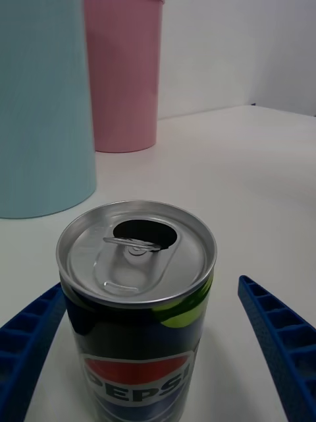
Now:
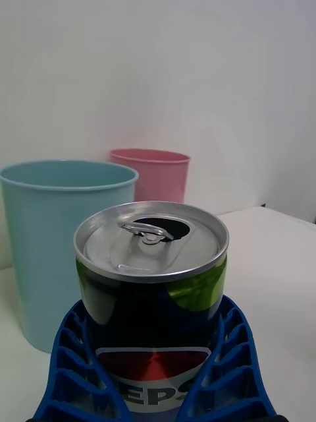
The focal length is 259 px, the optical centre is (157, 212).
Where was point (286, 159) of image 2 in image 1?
[280, 44]
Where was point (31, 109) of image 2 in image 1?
out of view
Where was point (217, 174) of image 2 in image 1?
[201, 56]
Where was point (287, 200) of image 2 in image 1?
[279, 100]
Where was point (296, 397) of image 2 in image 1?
[292, 235]
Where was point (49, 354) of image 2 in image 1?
[3, 219]
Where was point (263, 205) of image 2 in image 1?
[253, 104]
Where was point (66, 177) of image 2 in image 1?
out of view
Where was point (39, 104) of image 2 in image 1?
out of view
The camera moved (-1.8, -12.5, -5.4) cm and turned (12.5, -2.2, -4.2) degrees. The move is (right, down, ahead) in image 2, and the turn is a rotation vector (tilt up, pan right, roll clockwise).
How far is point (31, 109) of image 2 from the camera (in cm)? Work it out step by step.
Match in image 1: out of view, so can't triangulate
Depth by eye ≈ 43.5 cm
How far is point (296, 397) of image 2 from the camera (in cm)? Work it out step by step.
Match in image 1: (292, 235)
Lens distortion: small
Without the rotation = (292, 235) rotated by (-12.5, 2.2, 4.2) degrees = (308, 306)
Parallax in y = 306 - 397 = -91 px
Pixels from centre = 306 - 212 = 94 px
Depth = (focal length × move down - pixels from centre × move ahead) / parallax = (259 × (-12.5) - 94 × (-5.4)) / (-91) = (-3237.5 - (-507.6)) / (-91) = -2729.9 / (-91) = 30.0 cm
